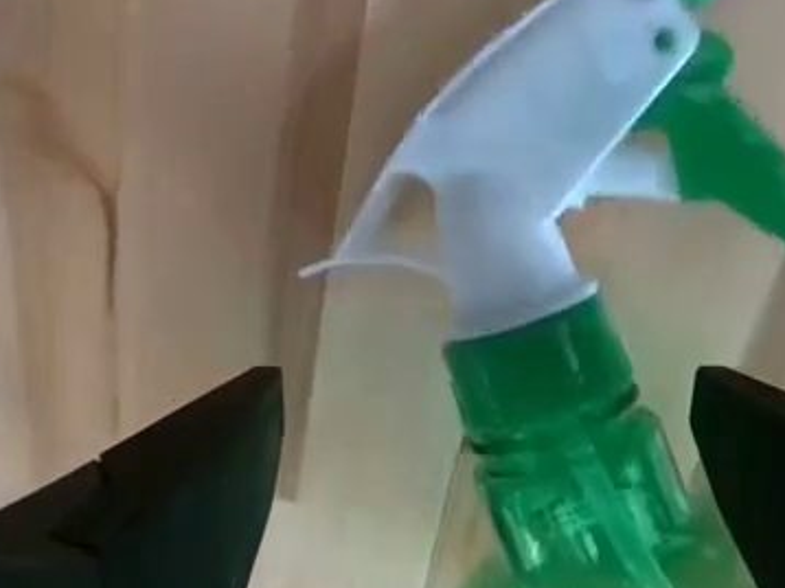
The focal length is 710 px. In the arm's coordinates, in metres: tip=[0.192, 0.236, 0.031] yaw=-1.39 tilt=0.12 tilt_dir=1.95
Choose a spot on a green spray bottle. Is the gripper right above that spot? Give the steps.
Green spray bottle: pixel (584, 468)
Where the gripper would land: (505, 365)
Offset right in the image: about 0.013 m
Offset up in the image: about -0.016 m
Image right, in the arm's axes = (cos(yaw), sin(yaw)) = (cos(-1.39), sin(-1.39)) = (0.180, -0.984)
Image up, in the arm's axes = (-sin(yaw), cos(yaw)) = (0.984, 0.180)
Move = offset right * image right + offset up * image up = 0.013 * (0.180, -0.984) + (-0.016) * (0.984, 0.180) = (-0.013, -0.016) m
Goal = tip + move = (0.192, 0.236) + (-0.013, -0.016) = (0.179, 0.220) m
Distance to move = sqrt((-0.013)^2 + (-0.016)^2) = 0.021 m
Lined up (within 0.02 m)? 0.021 >= 0.02, so no
